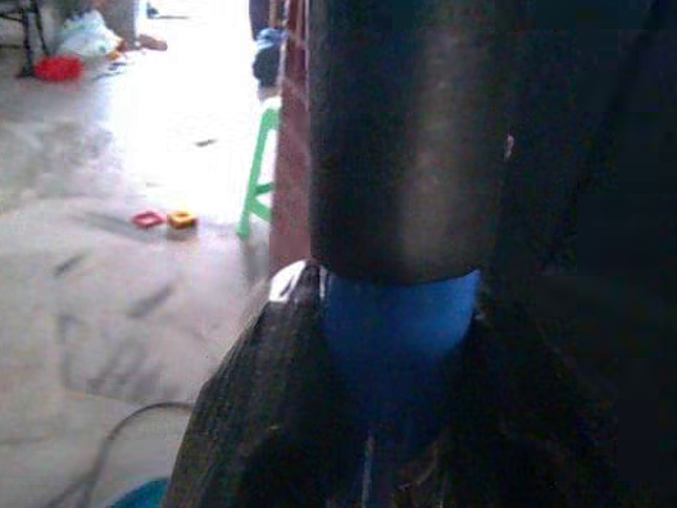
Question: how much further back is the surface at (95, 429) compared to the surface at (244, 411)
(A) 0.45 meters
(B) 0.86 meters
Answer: B

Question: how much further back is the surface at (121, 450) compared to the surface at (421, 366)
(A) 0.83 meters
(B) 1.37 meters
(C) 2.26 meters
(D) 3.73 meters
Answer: A

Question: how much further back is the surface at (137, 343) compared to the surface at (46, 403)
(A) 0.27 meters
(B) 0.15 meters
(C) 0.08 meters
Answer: B

